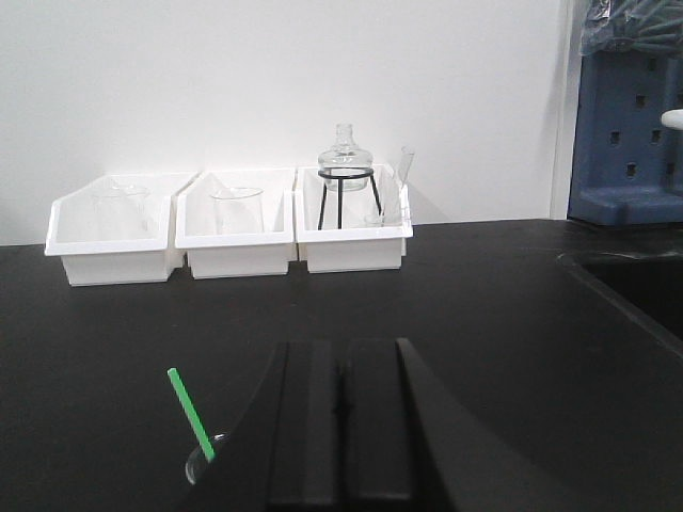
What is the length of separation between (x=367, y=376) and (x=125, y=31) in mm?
856

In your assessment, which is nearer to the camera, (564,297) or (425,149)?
(564,297)

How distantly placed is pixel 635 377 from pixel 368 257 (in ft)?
1.124

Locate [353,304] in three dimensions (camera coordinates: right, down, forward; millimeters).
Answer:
(15, 78, 619)

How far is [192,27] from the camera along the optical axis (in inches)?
31.98

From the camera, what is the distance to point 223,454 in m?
0.077

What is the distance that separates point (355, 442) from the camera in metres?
0.081

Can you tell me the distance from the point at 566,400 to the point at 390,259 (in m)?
0.320

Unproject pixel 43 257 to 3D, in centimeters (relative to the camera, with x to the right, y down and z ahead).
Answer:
(-46.4, 2.9, 82.7)

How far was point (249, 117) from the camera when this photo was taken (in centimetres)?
85.7

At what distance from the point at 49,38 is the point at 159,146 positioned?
0.720 ft

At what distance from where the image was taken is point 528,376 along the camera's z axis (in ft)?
1.540

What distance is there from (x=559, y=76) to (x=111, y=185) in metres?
0.747

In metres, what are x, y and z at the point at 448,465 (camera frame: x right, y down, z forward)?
(0.014, 0.030, 0.070)

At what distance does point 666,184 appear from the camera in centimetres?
90.0

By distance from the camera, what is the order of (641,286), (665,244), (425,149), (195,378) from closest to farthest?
(195,378) < (641,286) < (665,244) < (425,149)

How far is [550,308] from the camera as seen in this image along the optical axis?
0.594 metres

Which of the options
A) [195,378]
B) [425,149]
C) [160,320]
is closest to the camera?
[195,378]

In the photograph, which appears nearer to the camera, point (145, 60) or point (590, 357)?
point (590, 357)

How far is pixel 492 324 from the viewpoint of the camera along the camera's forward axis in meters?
0.560

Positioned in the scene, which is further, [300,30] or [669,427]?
[300,30]

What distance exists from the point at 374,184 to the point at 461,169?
22.0cm

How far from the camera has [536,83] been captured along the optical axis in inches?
34.17
